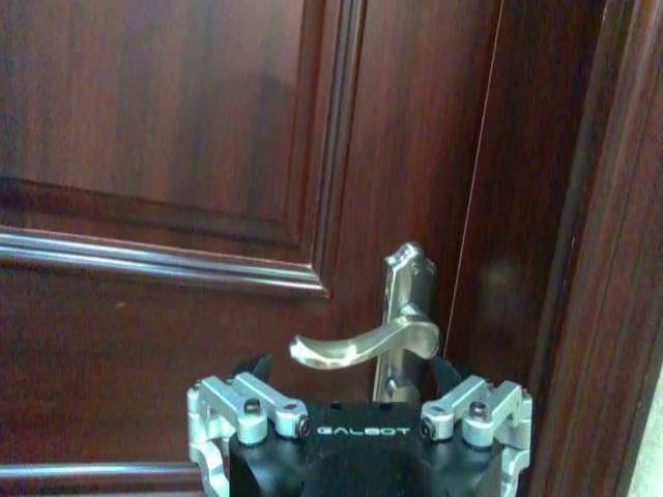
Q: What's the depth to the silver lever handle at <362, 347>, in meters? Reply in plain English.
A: It's roughly 0.246 metres from the lens.
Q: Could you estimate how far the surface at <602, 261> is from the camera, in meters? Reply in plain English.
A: It's about 0.198 metres away.
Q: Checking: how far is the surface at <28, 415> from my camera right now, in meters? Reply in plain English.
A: 0.254 metres or so.
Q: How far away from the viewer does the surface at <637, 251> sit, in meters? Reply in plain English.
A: The depth is 0.196 metres.
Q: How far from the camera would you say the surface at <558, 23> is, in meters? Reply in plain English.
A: 0.218 metres or so.
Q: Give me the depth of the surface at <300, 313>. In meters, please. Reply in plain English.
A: 0.281 metres.
